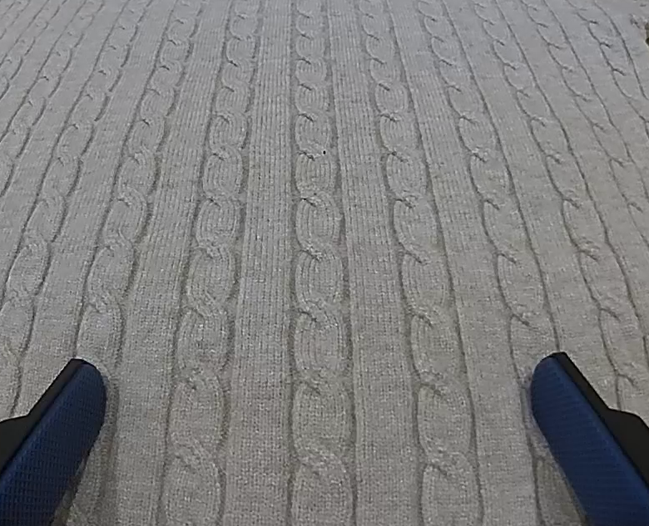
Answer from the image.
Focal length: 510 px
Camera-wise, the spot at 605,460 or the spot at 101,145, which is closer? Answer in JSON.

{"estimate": "spot at 605,460"}

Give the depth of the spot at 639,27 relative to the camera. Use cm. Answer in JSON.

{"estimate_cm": 19.5}

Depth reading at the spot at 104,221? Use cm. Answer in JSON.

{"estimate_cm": 13.4}

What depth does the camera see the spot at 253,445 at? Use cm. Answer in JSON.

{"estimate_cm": 10.0}

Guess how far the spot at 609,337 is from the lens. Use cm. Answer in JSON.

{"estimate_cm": 11.3}

